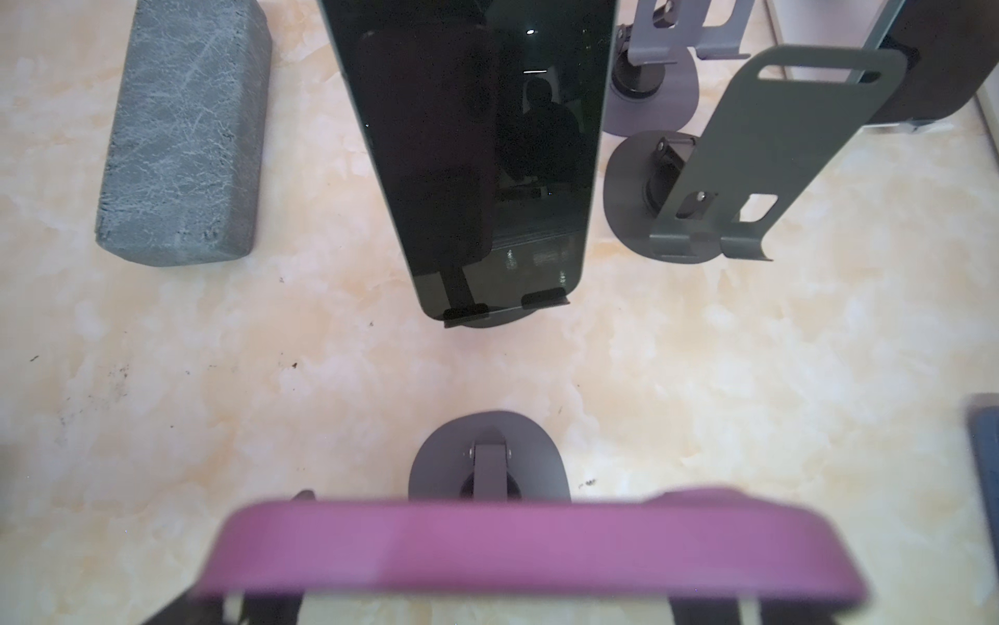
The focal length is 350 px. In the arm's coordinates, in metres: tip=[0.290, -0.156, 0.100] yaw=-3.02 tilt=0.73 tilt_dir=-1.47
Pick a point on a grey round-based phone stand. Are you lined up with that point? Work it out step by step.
Grey round-based phone stand: pixel (489, 460)
Spot straight below the gripper: (486, 467)
Gap right in the image ≈ 0.001 m
Gap up in the image ≈ 0.003 m
Image right, in the arm's axes = (cos(yaw), sin(yaw)) = (cos(-3.02), sin(-3.02)) = (-0.993, -0.121)
Image up, in the arm's axes = (-sin(yaw), cos(yaw)) = (0.121, -0.993)
Move = gap right × image right + gap up × image up = 0.001 × (-0.993, -0.121) + 0.003 × (0.121, -0.993) = (-0.001, -0.003) m
Target = tip + move = (0.290, -0.156) + (-0.001, -0.003) = (0.289, -0.159) m
Length of the move = √((-0.001)² + (-0.003)²) = 0.003 m
Lined up (within 0.02 m)? 0.003 < 0.02, so yes
